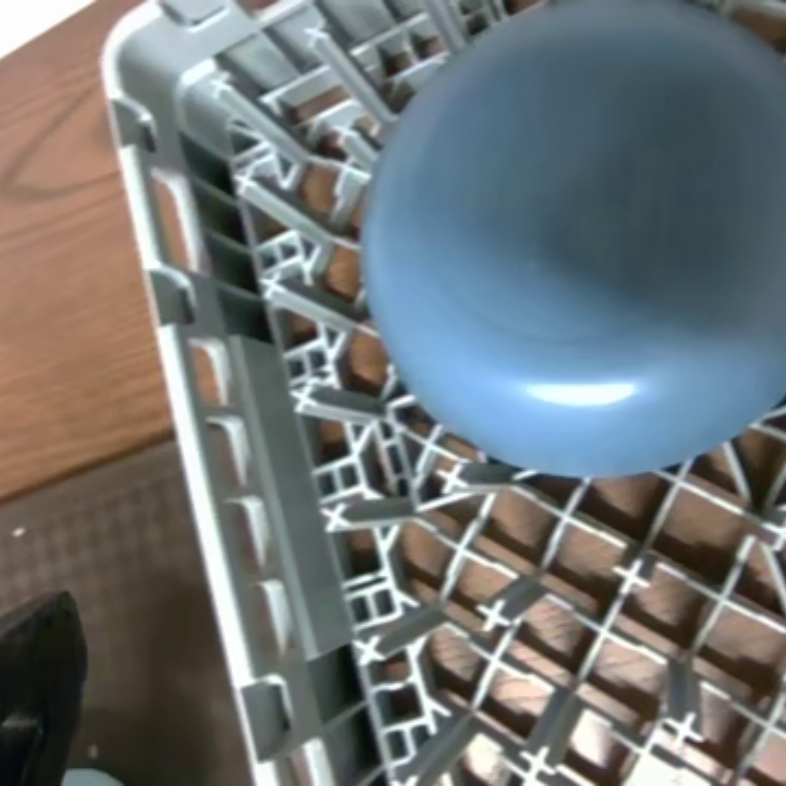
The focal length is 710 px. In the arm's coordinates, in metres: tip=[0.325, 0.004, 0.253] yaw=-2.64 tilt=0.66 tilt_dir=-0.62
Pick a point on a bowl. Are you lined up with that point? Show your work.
Bowl: at (610, 241)
Where the gripper would land if lowered vertically: (622, 544)
Offset right in the picture ≈ 0.009 m
Offset up in the picture ≈ 0.109 m
Picture right, in the arm's axes = (cos(yaw), sin(yaw)) = (cos(-2.64), sin(-2.64)) = (-0.877, -0.481)
Picture up, in the arm's axes = (-sin(yaw), cos(yaw)) = (0.481, -0.877)
Move = offset right · picture right + offset up · picture up = 0.009 · (-0.877, -0.481) + 0.109 · (0.481, -0.877) = (0.045, -0.100) m
New position = tip + move = (0.325, 0.004) + (0.045, -0.100) = (0.370, -0.096) m
Length of the move = √(0.045² + (-0.100)²) = 0.110 m
Lined up (within 0.02 m)? 0.110 ≥ 0.02, so no
